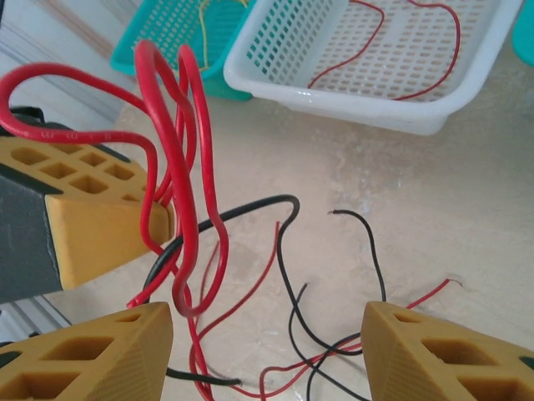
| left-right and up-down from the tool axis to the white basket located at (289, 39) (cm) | right 2.6, up 6.5 |
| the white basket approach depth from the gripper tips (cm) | 40.3 |
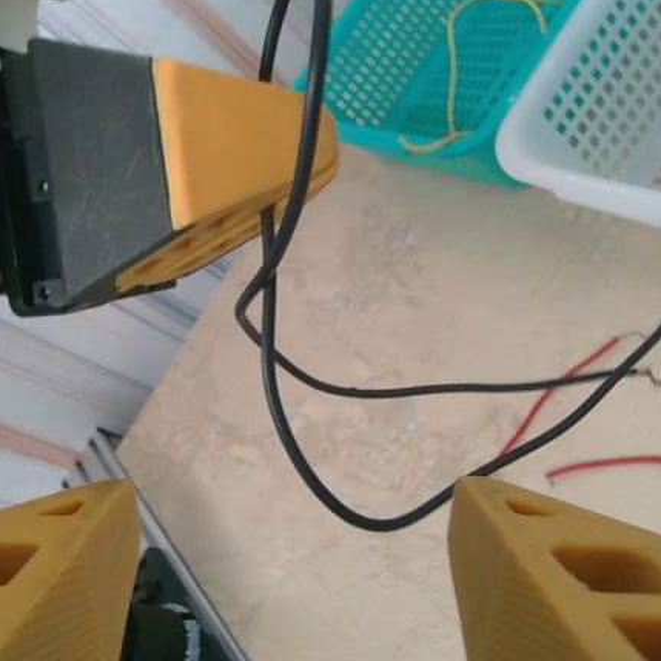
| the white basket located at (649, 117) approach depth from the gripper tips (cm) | 34.8 |
